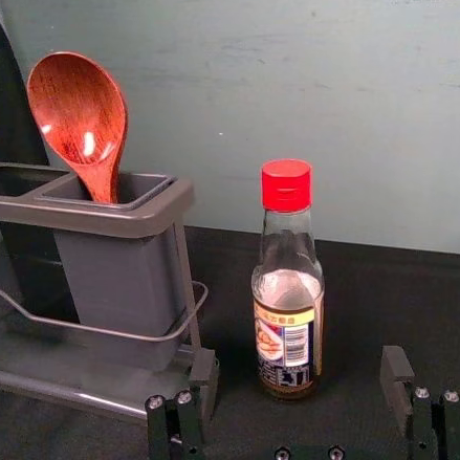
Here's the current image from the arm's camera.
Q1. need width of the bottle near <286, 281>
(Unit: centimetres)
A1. My estimate is 4.4 centimetres.

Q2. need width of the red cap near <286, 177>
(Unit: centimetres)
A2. My estimate is 2.9 centimetres.

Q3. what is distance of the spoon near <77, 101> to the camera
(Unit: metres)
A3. It's roughly 0.257 metres from the lens.

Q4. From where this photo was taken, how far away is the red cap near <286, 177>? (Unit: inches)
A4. The red cap near <286, 177> sits about 9.5 inches away.

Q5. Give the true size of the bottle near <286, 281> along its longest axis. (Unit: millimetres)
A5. 164 millimetres end to end.

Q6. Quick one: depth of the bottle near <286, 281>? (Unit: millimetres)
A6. Around 253 millimetres.

